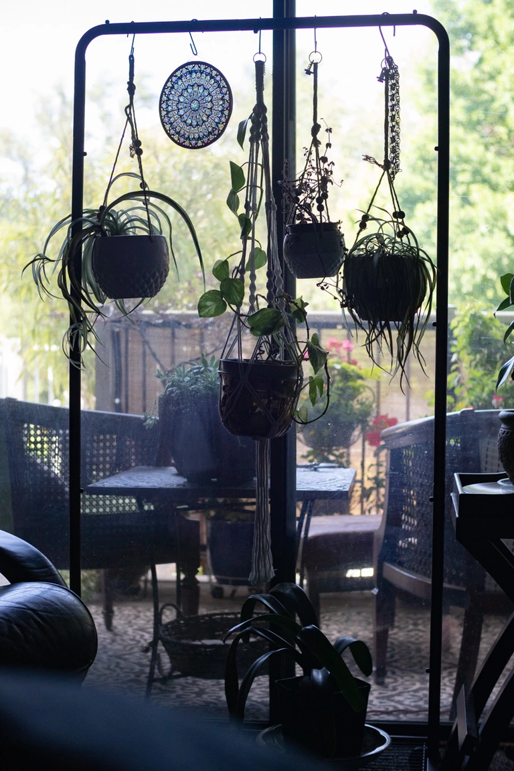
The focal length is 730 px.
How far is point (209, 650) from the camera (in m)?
2.17
